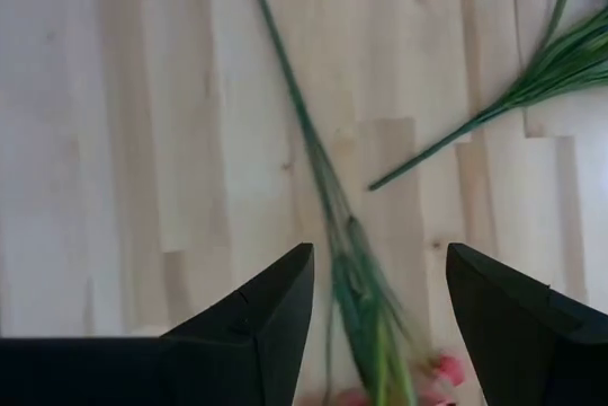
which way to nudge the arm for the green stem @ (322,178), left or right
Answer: Left.
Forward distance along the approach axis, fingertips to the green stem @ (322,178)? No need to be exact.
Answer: Approx. 15 cm.
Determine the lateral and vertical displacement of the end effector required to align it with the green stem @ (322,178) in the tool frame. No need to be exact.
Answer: Left: 3 cm, then down: 2 cm.
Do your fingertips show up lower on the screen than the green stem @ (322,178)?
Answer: Yes.
